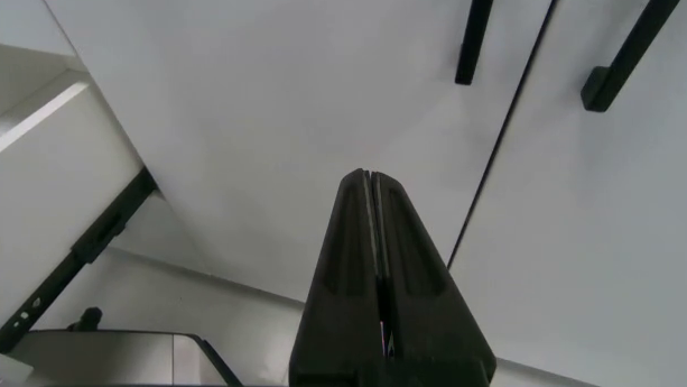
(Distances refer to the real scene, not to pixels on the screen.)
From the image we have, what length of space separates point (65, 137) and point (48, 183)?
48 mm

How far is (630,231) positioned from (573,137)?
12.2cm

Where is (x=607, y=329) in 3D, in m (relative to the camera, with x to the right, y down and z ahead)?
(0.323, 0.166, 0.442)

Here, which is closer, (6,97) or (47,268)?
(47,268)

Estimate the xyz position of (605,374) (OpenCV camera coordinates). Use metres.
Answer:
(0.392, 0.270, 0.540)

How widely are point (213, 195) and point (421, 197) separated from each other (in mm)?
256

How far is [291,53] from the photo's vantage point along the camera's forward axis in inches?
10.42

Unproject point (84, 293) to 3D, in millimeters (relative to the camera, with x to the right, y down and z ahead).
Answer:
(-525, 202, 731)

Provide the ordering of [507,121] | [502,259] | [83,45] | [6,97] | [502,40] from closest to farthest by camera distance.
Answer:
[502,40], [507,121], [83,45], [502,259], [6,97]

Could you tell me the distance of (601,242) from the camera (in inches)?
12.96

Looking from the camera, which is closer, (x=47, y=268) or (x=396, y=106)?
(x=396, y=106)

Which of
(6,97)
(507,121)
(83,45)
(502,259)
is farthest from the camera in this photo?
(6,97)

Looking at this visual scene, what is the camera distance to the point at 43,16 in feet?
1.015

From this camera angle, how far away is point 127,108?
1.207 feet

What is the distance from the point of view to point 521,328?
19.72 inches

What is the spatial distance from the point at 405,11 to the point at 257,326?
0.621 m

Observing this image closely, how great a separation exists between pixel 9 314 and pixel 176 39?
31.2 centimetres

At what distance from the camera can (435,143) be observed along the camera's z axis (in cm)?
29.2

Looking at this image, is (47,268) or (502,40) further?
(47,268)

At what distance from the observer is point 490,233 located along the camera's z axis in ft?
1.190

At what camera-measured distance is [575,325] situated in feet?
1.500

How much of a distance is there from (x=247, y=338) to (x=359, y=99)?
55.3 centimetres

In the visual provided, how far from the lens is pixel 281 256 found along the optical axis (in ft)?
1.715
